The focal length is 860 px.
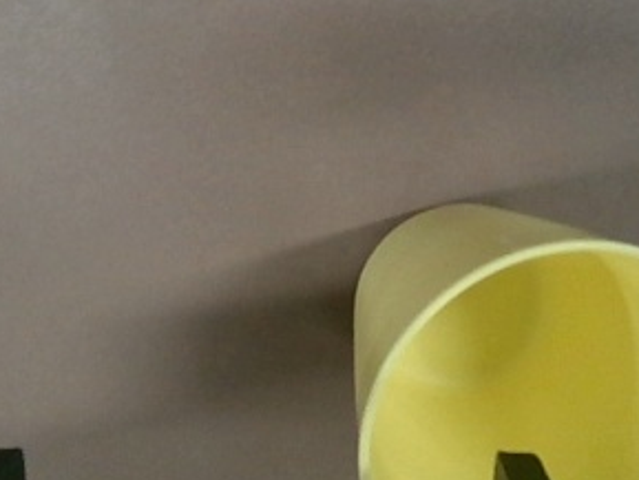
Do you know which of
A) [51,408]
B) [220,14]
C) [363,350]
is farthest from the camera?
[51,408]

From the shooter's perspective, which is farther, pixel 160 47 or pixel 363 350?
pixel 160 47

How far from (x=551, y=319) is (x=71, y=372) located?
0.132m

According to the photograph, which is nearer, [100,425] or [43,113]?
[43,113]

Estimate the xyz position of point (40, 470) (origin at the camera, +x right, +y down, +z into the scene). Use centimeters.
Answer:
(-7.8, 6.4, 24.4)

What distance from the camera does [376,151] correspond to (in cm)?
23.0

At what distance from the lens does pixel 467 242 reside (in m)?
0.179

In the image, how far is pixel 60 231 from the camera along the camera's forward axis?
22.8 centimetres

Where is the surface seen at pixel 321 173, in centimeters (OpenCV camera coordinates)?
(0.1, -1.8, 23.0)

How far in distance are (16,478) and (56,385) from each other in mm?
90

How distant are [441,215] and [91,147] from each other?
93 millimetres

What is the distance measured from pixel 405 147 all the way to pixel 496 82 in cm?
3.0

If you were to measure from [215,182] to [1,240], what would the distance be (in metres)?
0.059

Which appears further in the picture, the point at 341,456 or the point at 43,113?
the point at 341,456

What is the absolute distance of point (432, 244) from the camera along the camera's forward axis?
19.3 centimetres

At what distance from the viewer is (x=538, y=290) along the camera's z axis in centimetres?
23.8

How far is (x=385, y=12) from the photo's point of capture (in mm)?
221

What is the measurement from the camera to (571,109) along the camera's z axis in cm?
23.2

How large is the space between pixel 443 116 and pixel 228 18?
6.3cm

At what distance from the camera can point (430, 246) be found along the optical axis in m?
0.192

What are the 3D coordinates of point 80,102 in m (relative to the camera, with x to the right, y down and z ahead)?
(-0.062, -0.036, 0.220)

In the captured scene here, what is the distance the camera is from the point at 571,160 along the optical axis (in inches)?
9.29

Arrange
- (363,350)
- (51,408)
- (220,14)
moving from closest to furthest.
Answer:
(363,350)
(220,14)
(51,408)
